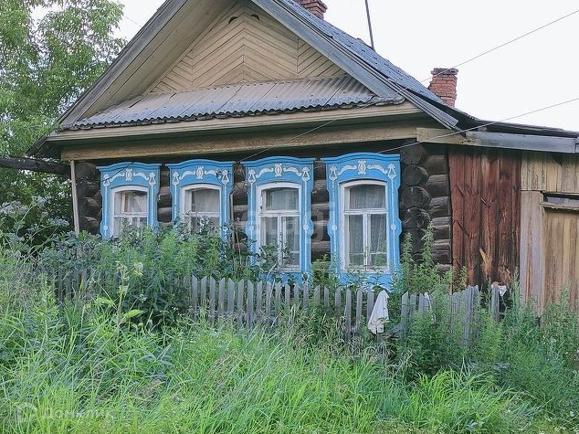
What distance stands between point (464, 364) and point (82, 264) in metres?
4.47

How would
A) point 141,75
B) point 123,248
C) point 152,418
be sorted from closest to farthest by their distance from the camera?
point 152,418, point 123,248, point 141,75

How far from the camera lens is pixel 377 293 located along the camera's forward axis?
746cm

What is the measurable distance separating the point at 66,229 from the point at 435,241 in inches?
305

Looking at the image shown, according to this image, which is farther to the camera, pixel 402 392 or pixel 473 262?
pixel 473 262

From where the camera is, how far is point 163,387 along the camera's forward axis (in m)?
5.36

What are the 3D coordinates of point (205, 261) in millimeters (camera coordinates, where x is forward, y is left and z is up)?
(8842, 1028, -544)

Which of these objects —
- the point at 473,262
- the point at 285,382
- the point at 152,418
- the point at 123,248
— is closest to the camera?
the point at 152,418

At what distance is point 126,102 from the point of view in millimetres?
12834

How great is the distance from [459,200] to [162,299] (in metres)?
4.54

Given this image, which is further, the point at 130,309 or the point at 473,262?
the point at 473,262

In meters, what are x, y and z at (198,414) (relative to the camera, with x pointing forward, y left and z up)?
(4.86, 0.61, -1.32)

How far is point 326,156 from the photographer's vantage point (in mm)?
10845

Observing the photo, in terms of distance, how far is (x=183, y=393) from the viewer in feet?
17.0

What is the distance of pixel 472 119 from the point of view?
9.33m

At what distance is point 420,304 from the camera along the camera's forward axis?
273 inches

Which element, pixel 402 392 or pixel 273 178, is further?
pixel 273 178

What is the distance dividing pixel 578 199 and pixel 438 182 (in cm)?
219

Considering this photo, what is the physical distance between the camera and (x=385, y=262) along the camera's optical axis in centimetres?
1027

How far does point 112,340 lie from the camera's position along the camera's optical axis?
584 centimetres

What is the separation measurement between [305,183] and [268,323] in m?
3.82

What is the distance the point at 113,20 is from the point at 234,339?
44.4 feet

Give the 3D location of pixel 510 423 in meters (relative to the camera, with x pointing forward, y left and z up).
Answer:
(5.89, -1.79, -1.67)
